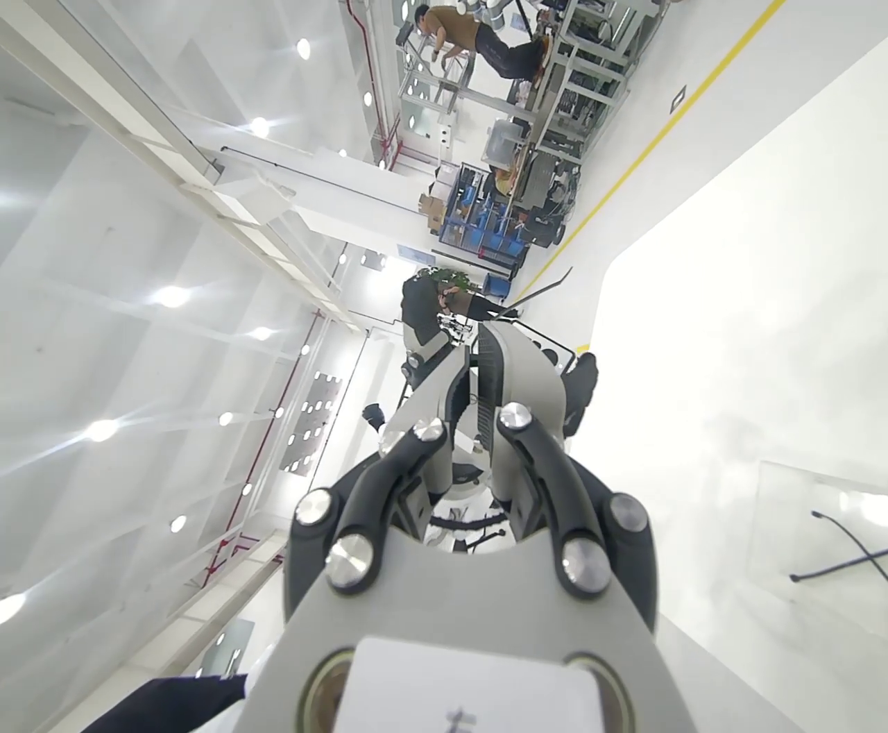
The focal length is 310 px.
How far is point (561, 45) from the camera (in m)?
3.12
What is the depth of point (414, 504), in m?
0.08
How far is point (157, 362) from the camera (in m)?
3.54
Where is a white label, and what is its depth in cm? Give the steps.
Location: (402, 686)
Endpoints: (346, 685), (596, 685)
Size in the image = 596 − 346 = 250 px
Physical size ≈ 3.7 cm
Distance = focal length × physical size ÷ size in the image = 310 × 3.7 ÷ 250 = 4.6 cm
